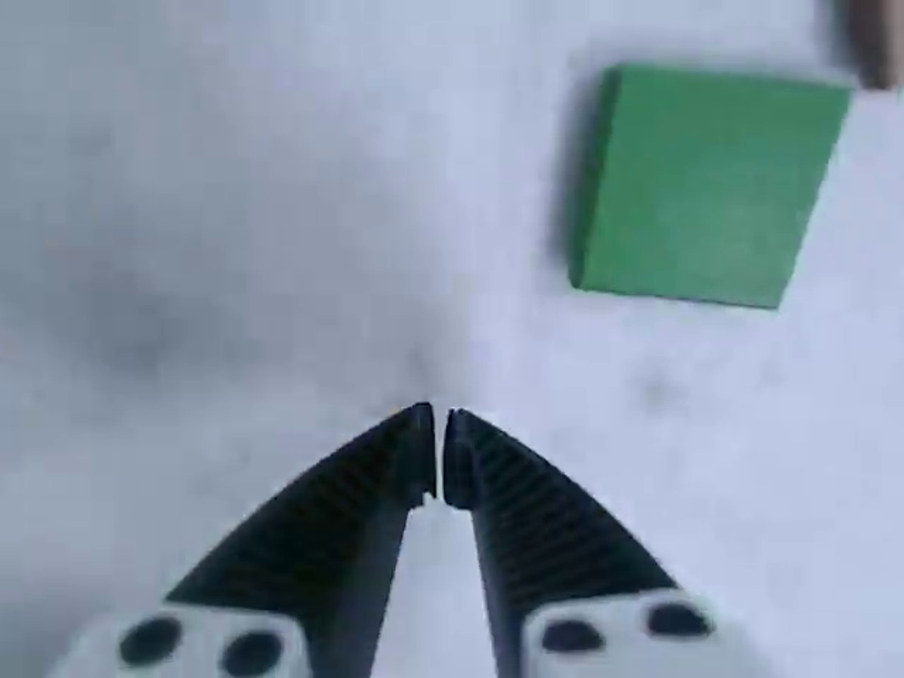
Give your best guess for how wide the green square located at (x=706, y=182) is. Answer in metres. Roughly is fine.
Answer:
0.04 m
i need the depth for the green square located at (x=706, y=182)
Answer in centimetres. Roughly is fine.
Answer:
10 cm
